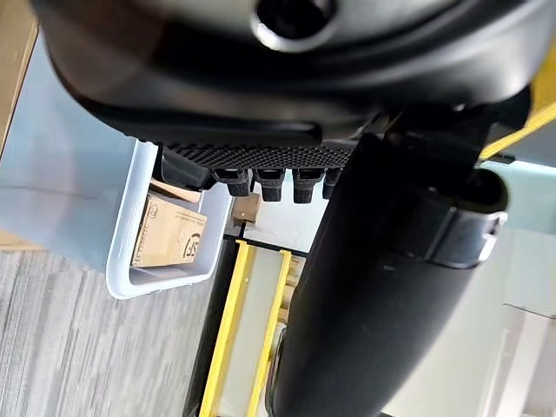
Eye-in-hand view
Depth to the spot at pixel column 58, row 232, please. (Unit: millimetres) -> 314
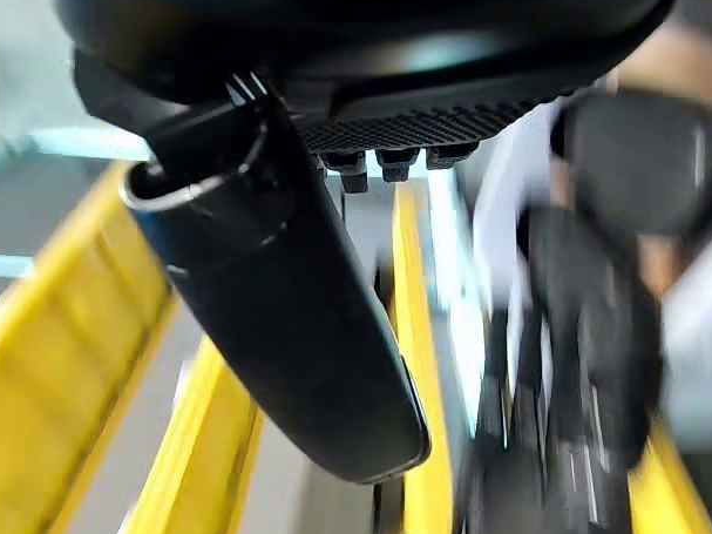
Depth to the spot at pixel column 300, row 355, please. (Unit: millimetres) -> 72
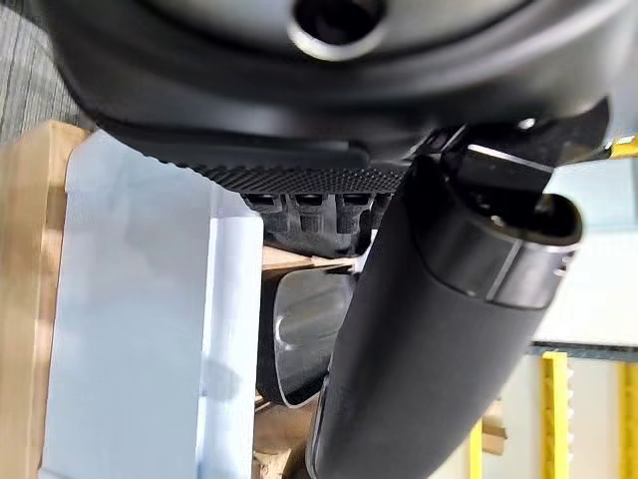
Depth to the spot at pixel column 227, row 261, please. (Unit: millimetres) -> 222
